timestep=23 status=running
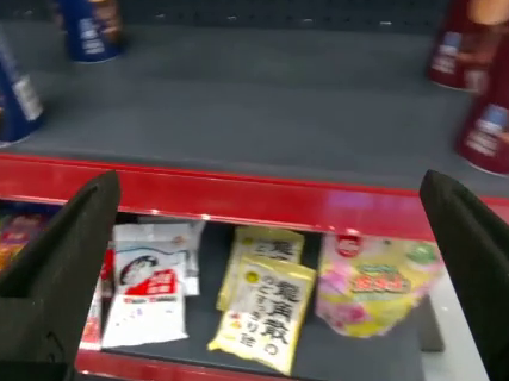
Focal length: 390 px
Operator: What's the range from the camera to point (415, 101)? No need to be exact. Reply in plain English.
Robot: Maybe 15 inches.
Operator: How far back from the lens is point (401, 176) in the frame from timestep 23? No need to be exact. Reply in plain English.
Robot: Point (401, 176) in the frame from timestep 23 sits about 12 inches away.
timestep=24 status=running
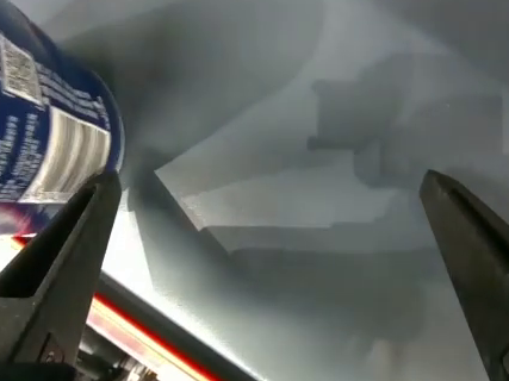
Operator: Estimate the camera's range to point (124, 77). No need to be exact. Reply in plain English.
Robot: Depth: 6 inches.
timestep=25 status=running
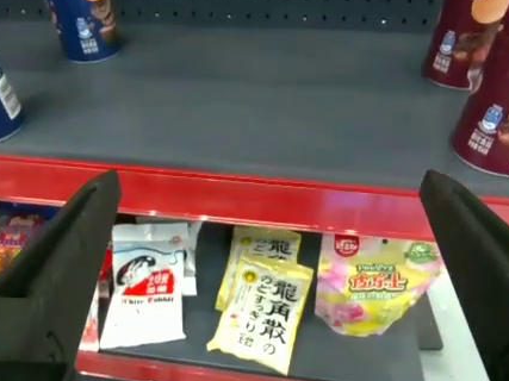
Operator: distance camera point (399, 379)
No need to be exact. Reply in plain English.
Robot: 25 inches or so.
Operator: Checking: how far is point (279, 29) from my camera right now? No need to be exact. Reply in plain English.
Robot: Point (279, 29) sits about 21 inches away.
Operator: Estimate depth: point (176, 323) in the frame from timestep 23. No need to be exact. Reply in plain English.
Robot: 25 inches.
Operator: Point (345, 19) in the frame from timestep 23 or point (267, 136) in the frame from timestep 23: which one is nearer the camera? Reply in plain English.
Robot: That would be point (267, 136) in the frame from timestep 23.
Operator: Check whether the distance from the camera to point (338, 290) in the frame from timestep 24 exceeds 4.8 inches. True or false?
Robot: true
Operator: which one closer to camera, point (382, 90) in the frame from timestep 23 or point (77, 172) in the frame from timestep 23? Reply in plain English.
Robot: Going with point (77, 172) in the frame from timestep 23.
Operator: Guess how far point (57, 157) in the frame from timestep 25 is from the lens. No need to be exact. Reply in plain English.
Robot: About 12 inches from the camera.
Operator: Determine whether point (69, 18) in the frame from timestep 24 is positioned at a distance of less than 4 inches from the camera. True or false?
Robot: false
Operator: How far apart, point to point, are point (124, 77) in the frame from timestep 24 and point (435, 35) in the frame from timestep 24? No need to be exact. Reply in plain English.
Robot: About 5 inches, straight-line.
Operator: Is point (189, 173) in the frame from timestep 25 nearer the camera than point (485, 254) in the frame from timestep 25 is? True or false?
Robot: false
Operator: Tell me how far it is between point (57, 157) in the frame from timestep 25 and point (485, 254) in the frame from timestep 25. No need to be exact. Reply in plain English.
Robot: I get 12 inches.
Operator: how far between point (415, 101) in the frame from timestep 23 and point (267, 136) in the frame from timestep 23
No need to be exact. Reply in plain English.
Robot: It's about 6 inches.
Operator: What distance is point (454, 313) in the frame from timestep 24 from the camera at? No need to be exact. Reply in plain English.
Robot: 6 inches from the camera.
